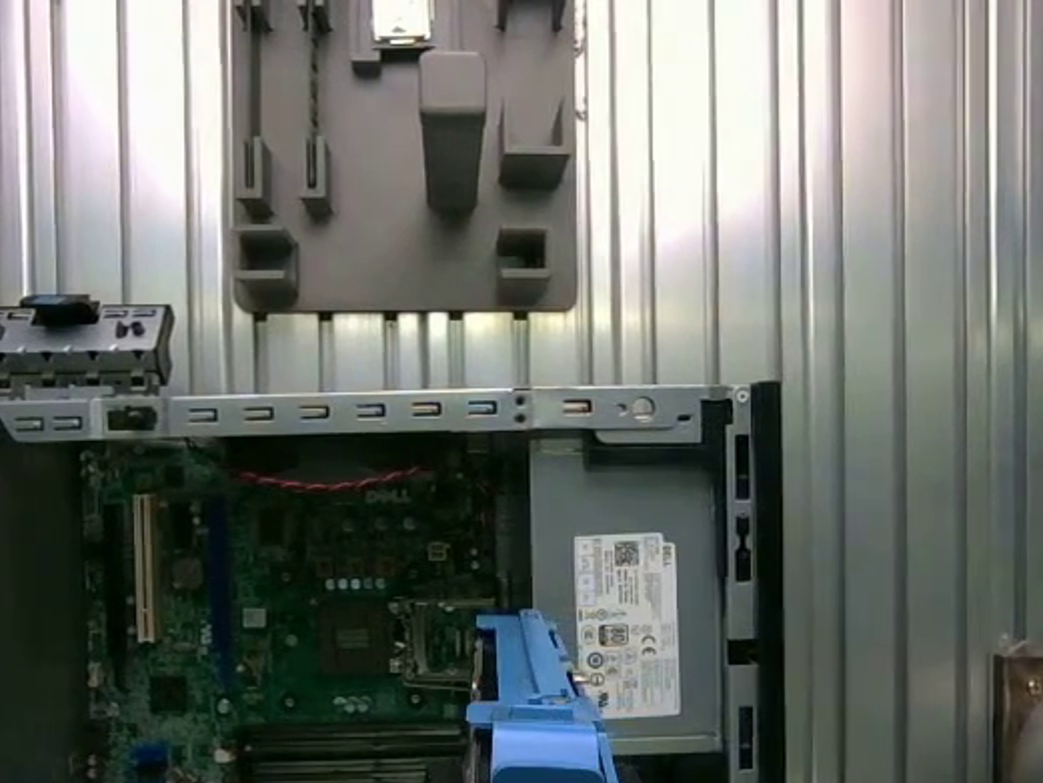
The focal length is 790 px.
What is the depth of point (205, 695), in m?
0.466
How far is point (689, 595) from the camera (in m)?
0.332
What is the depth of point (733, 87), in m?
0.492
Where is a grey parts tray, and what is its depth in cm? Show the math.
Position in the image: (401, 179)
Edges: (233, 156), (573, 156)
Span in pixels = 573 - 233 = 340 px
Physical span ≈ 19.9 cm
Depth = focal length × physical span / span in pixels = 790 × 19.9 / 340 = 46.2 cm
